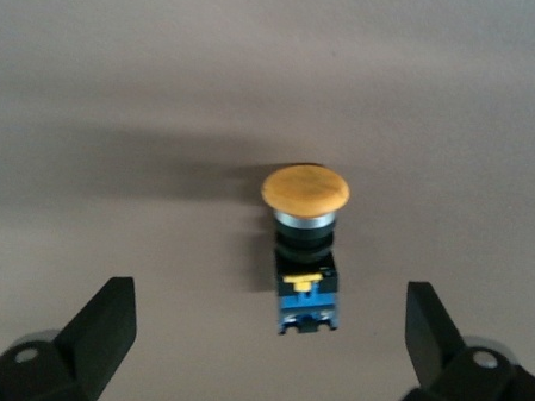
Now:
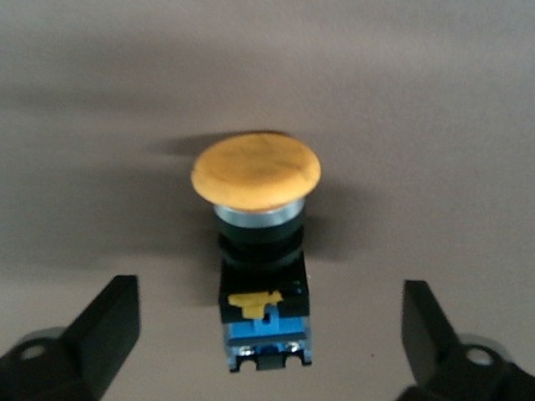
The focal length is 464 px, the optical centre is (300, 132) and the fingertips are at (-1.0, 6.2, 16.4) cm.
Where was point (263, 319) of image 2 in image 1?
[306, 293]
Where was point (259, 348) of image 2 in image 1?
[300, 316]
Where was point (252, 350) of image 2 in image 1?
[294, 318]
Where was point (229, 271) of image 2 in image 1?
[281, 259]
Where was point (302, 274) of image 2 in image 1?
[331, 262]
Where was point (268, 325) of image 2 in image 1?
[308, 298]
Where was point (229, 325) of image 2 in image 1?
[282, 298]
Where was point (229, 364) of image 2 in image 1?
[278, 328]
